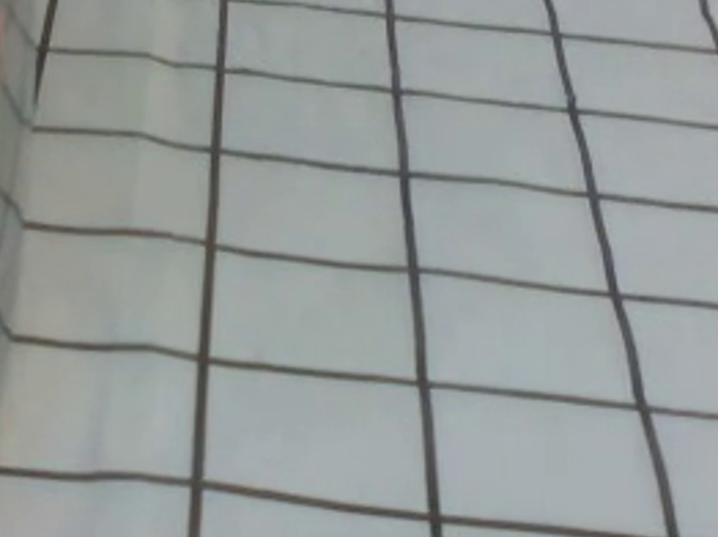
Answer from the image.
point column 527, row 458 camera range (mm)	381
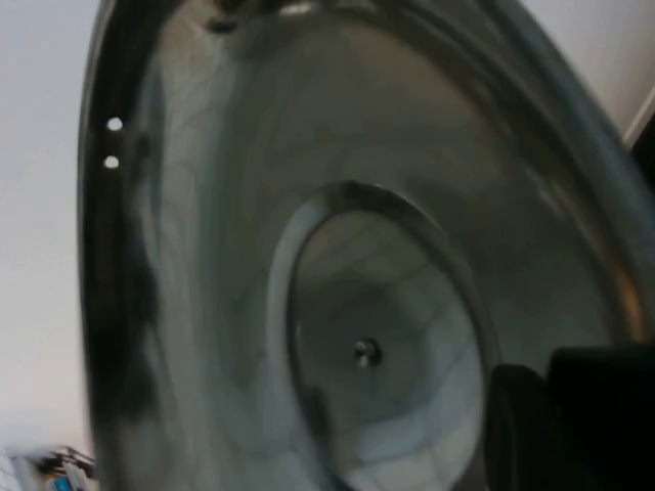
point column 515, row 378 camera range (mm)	103
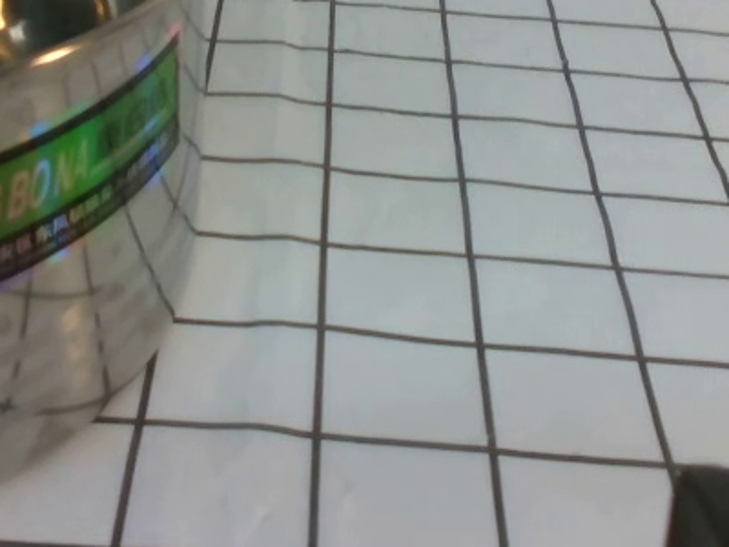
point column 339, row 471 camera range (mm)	316
